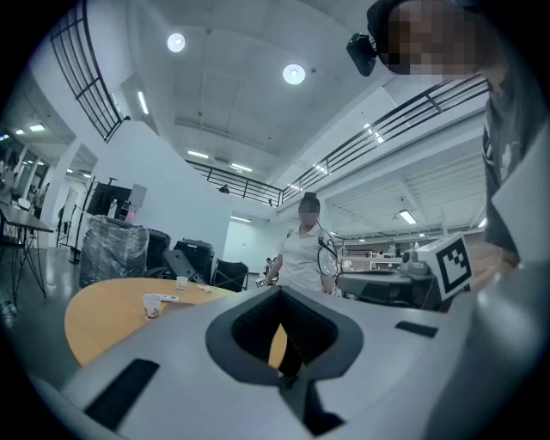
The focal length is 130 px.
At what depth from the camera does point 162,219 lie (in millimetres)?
2007

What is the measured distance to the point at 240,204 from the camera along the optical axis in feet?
14.17

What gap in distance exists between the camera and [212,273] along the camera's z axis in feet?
6.52

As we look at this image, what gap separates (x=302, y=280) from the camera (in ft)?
2.89

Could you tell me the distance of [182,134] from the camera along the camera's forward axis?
197.08 inches

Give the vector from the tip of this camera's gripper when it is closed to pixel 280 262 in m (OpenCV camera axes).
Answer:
(0.019, 0.330, 1.050)

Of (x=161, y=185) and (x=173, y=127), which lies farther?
(x=173, y=127)

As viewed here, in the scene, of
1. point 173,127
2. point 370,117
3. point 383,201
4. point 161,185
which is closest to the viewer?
point 161,185

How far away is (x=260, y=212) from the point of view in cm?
463.0

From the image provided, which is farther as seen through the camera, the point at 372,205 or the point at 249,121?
the point at 249,121

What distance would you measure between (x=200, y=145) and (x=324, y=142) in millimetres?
6205

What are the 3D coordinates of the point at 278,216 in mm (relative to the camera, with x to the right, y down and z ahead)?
(13, -144, 4781)

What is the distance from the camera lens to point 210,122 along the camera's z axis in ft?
15.26

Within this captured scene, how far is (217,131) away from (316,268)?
271.49 inches

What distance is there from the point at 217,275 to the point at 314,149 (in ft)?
18.80

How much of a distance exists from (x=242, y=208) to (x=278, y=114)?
12.646ft

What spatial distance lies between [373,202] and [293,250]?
302.7cm

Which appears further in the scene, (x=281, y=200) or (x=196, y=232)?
(x=281, y=200)

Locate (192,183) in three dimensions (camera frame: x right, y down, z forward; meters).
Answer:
(-1.839, -0.807, 2.442)

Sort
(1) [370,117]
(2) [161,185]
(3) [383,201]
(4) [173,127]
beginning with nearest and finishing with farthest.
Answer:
(2) [161,185]
(3) [383,201]
(1) [370,117]
(4) [173,127]

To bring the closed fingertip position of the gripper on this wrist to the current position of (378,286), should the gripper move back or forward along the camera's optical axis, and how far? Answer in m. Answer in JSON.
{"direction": "forward", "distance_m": 0.022}

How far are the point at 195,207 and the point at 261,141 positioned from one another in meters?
4.74

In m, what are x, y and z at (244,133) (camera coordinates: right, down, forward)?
(-1.522, -4.017, 5.214)

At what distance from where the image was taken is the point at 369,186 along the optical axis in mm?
1980

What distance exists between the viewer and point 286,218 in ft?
15.20

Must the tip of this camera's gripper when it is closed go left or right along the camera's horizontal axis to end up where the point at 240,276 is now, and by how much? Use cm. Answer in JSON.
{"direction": "left", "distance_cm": 56.7}

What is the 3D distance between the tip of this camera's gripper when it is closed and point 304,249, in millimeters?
871
